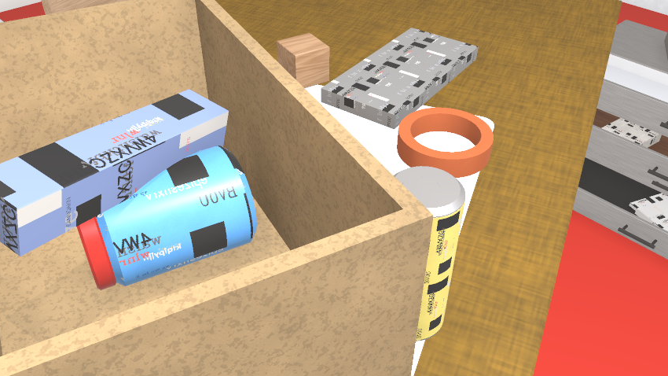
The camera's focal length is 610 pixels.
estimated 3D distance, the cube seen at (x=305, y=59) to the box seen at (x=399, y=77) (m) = 0.120
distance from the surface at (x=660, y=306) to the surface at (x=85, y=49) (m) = 1.555
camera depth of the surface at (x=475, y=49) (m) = 0.830
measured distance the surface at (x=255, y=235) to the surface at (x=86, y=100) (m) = 0.210
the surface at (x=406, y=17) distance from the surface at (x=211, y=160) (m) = 0.565
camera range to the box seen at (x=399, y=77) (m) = 0.763
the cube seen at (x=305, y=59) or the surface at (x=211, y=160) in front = surface at (x=211, y=160)
